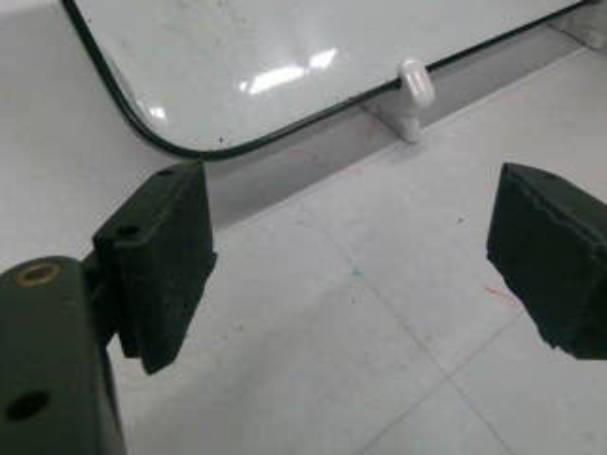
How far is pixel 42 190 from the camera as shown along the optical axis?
0.18 meters

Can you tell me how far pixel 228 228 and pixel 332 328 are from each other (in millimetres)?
60

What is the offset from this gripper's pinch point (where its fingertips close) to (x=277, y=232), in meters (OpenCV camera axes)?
(-0.021, 0.007, 0.065)

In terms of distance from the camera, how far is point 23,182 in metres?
0.18

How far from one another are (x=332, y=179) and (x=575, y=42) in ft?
0.72

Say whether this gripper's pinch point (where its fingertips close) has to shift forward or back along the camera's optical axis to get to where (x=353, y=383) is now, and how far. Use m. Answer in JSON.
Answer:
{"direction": "forward", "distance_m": 0.030}

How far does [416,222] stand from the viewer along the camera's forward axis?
0.582 ft

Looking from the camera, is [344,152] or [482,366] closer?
[482,366]

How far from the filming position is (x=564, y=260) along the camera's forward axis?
80 mm

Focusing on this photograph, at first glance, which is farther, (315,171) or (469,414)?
(315,171)

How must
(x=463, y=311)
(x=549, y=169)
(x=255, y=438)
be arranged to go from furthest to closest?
1. (x=549, y=169)
2. (x=463, y=311)
3. (x=255, y=438)

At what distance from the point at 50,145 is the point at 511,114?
0.24 meters

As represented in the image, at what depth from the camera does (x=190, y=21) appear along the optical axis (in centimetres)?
14.9

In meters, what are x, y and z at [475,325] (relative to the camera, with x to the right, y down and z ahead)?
(0.065, 0.037, 0.151)

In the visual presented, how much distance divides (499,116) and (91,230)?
0.690ft

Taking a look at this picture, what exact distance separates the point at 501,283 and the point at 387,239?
49 mm

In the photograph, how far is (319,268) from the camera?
0.16m

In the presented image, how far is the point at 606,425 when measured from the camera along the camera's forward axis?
5.17 inches

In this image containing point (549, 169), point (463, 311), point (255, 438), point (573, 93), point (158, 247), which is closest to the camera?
point (158, 247)

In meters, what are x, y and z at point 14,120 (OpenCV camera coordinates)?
(-0.138, -0.051, 0.204)

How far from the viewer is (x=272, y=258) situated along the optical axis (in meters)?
0.16

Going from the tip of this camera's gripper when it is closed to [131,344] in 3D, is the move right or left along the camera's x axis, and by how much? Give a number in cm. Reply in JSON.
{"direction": "left", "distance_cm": 4.4}

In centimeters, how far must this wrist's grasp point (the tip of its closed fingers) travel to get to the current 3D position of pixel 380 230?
7.1

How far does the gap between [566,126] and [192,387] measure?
229 mm

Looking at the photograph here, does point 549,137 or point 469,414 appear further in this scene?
point 549,137

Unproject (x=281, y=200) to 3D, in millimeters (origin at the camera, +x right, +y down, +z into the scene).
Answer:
(-9, -12, 182)

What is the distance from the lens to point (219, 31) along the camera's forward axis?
6.03 inches
